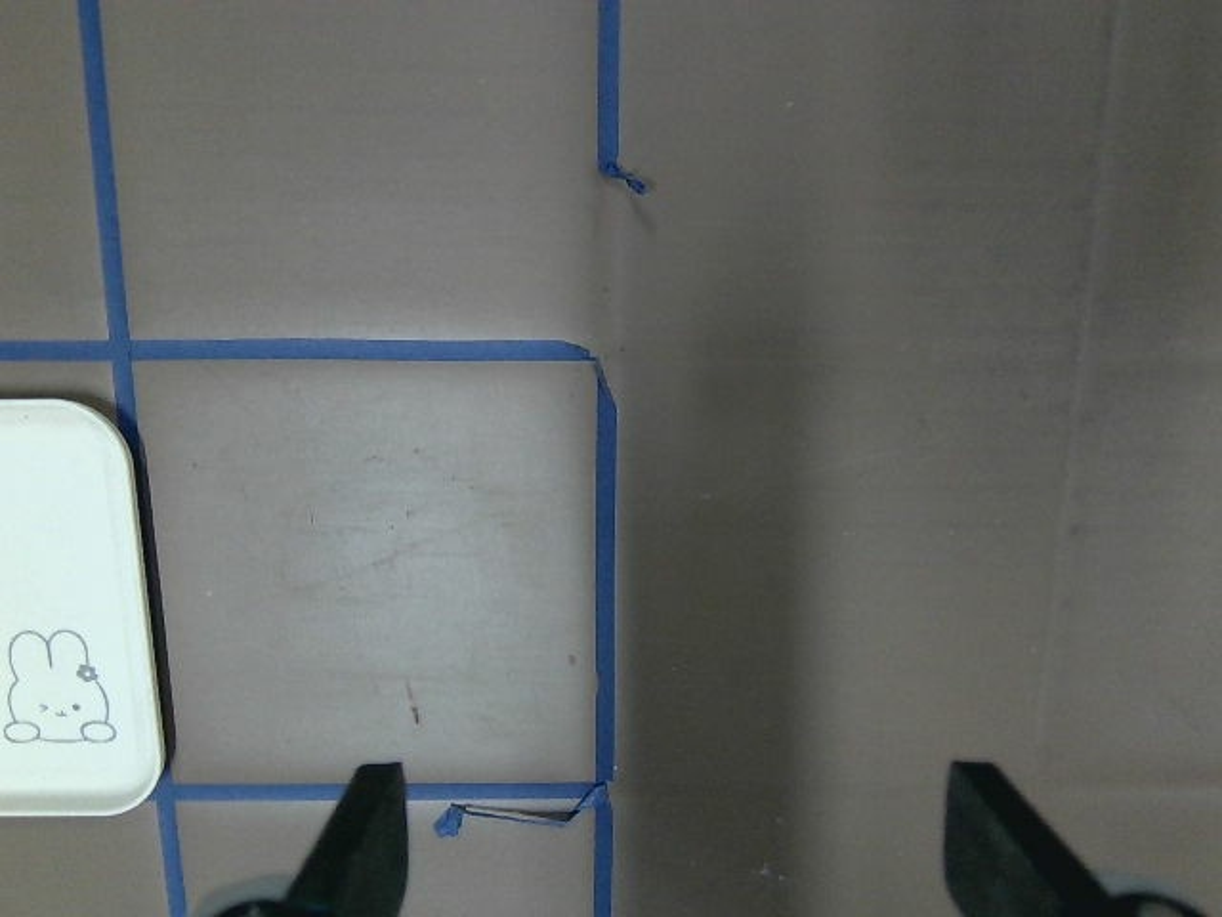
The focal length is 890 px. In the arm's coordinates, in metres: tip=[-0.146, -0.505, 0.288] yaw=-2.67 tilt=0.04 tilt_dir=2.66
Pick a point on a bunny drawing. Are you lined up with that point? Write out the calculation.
Bunny drawing: pixel (58, 698)
Where the gripper would land: (630, 489)
Offset right in the picture ~ -0.306 m
Offset up in the picture ~ -0.108 m
Picture right, in the arm's axes = (cos(yaw), sin(yaw)) = (cos(-2.67), sin(-2.67)) = (-0.891, -0.454)
Picture up, in the arm's axes = (-sin(yaw), cos(yaw)) = (0.454, -0.891)
Move = offset right * picture right + offset up * picture up = -0.306 * (-0.891, -0.454) + (-0.108) * (0.454, -0.891) = (0.224, 0.235) m
New position = tip + move = (-0.146, -0.505) + (0.224, 0.235) = (0.078, -0.270) m
Length of the move = sqrt(0.224**2 + 0.235**2) = 0.325 m
Lined up (within 0.02 m)? 0.325 >= 0.02, so no
